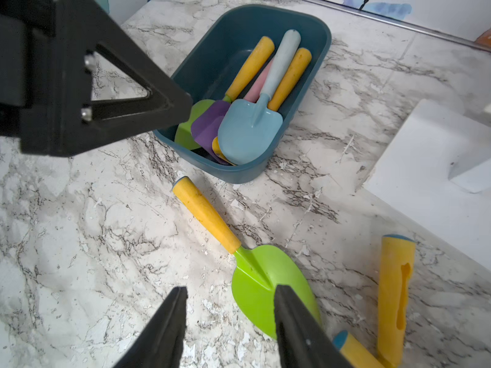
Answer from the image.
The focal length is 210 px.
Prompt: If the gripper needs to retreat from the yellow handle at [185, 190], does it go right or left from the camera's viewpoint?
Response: right

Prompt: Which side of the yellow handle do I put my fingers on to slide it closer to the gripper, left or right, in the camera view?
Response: left

